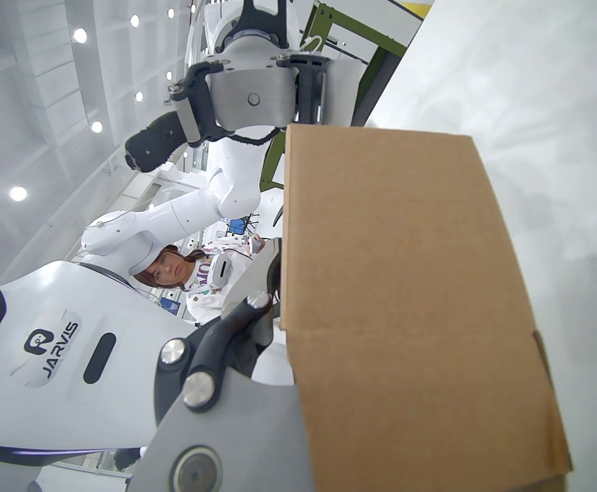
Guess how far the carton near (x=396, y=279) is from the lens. 6.4 cm
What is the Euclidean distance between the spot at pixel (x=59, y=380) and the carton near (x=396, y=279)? 41.7 cm
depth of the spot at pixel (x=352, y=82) 12.8 cm
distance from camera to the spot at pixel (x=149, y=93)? 502.1 cm
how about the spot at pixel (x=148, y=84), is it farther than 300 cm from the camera yep
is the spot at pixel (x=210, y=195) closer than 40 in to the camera yep
